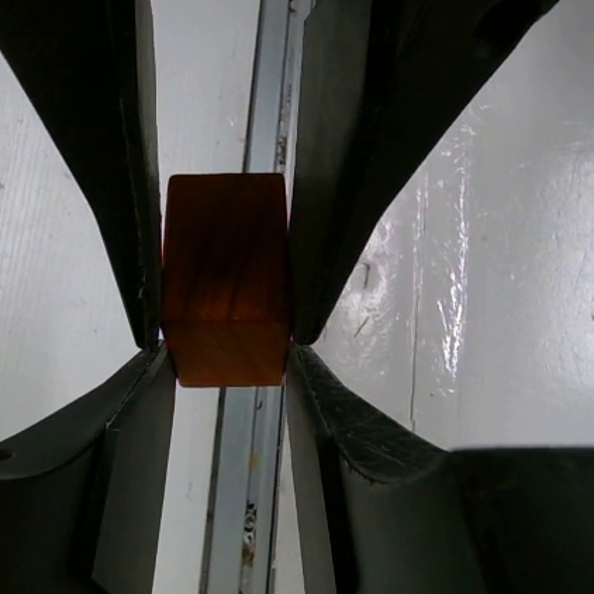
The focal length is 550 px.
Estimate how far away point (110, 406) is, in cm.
9.8
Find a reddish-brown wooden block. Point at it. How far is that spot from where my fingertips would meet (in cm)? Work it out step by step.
Where the fingertips would meet: pixel (228, 352), depth ~ 14.9 cm
Reddish-brown wooden block: pixel (225, 283), depth ~ 12.7 cm
Forward = object depth - fingertip depth = 12.7 - 14.9 = -2.2 cm
Right of the fingertips ~ 0.0 cm
Down from the fingertips ~ -1.8 cm
Straight-line distance = sqrt(forward**2 + right**2 + down**2) = sqrt((-2.2)**2 + 0.0**2 + (-1.8)**2) = 2.8 cm
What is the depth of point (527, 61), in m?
0.44
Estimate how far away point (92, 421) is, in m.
0.09
